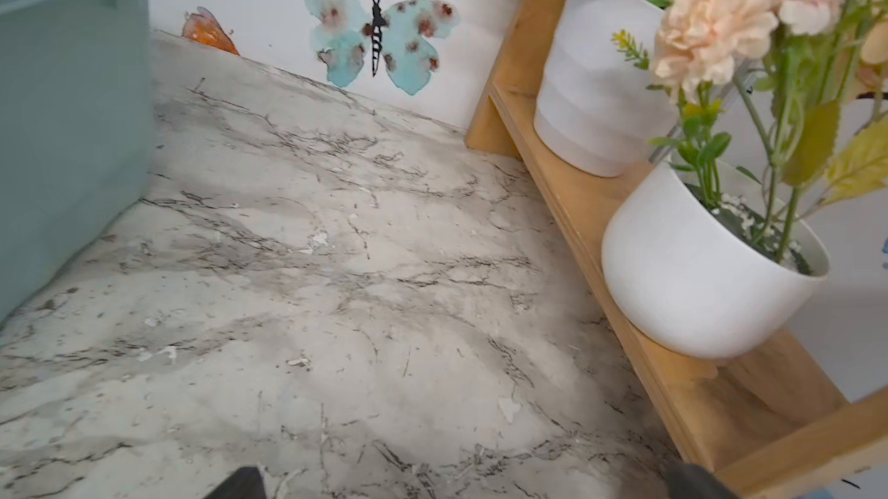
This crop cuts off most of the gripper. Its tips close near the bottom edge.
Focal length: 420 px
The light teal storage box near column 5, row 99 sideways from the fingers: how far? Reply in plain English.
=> Best guess: 0.156 metres left.
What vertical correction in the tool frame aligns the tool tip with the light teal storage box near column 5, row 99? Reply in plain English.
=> Roughly 0.069 metres up.
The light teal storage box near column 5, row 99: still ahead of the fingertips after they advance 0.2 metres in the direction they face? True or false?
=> False
